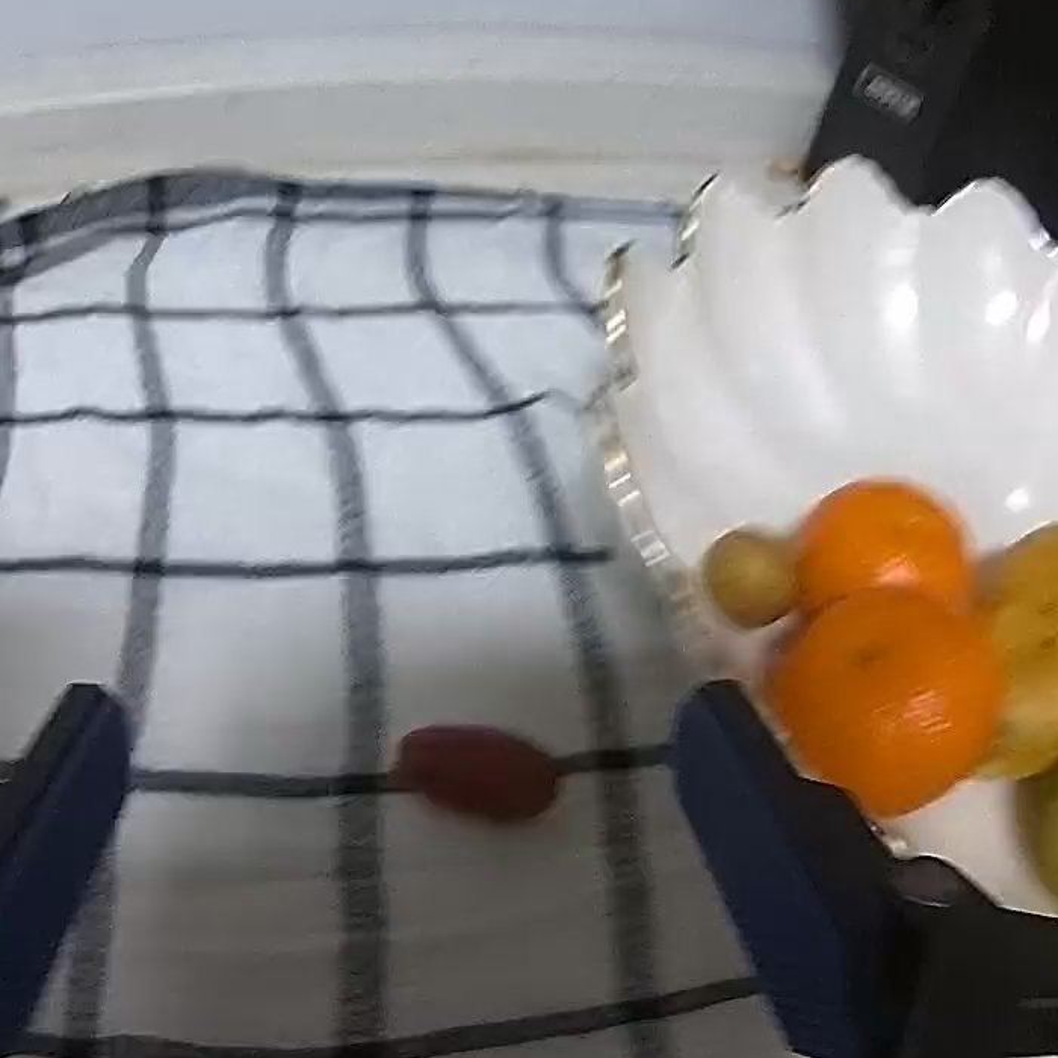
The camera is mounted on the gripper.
Which one is deeper in the image, the black knife block or the small red fruit?
the black knife block
How long is the small red fruit please (m)?
0.035 meters
camera to the white scalloped bowl distance pls
[m]
0.275 meters
